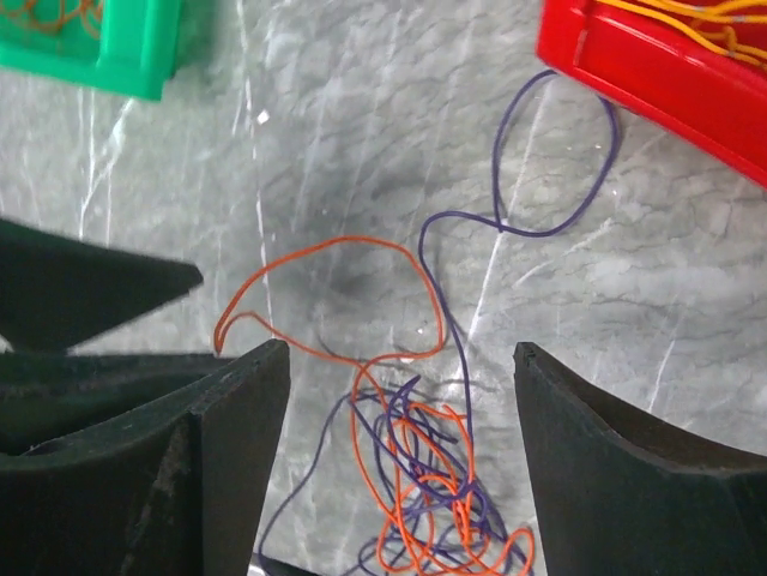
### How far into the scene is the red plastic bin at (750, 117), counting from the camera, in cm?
13.5 centimeters

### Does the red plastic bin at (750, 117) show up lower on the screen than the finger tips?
No

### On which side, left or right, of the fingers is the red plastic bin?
Right

